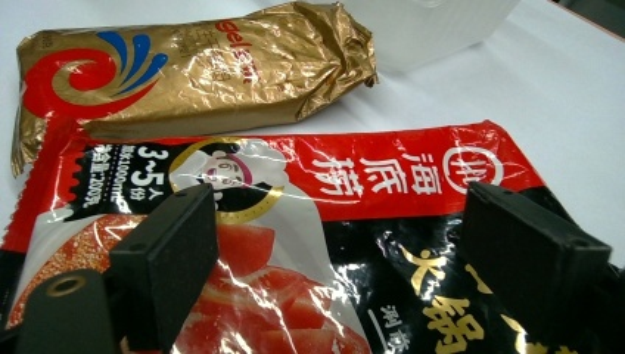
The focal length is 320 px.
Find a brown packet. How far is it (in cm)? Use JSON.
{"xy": [215, 77], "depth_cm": 15.6}
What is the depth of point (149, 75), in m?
0.146
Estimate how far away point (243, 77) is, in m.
0.161
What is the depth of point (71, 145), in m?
0.107
